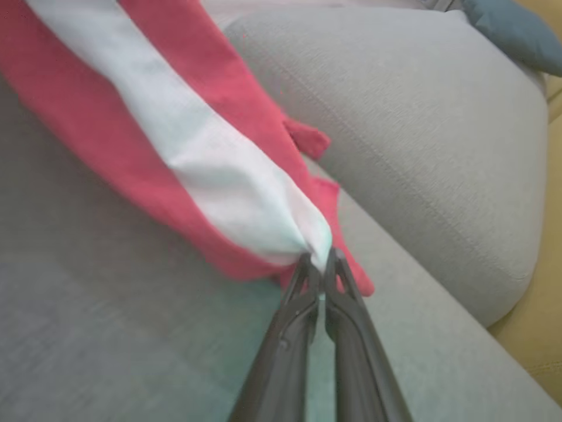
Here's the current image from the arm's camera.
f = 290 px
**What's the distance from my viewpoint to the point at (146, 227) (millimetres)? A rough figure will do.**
About 140 mm

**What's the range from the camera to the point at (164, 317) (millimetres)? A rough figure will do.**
About 118 mm

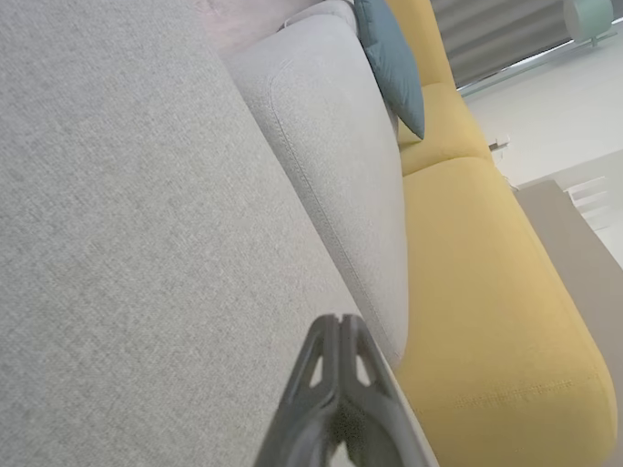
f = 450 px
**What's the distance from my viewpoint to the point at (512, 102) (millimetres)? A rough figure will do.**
About 2866 mm

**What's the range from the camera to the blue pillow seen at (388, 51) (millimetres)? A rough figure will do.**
About 1655 mm

